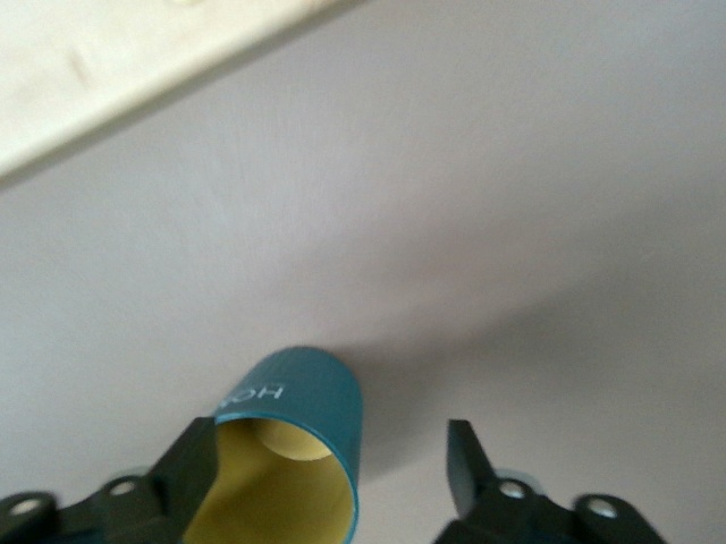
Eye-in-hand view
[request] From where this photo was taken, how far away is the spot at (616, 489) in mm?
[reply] 270
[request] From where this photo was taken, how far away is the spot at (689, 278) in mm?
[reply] 250
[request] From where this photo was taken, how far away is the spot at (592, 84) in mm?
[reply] 239
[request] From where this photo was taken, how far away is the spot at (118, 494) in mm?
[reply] 105
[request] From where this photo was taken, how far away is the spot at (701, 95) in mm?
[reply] 236
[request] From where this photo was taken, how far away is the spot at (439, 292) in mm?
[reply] 259
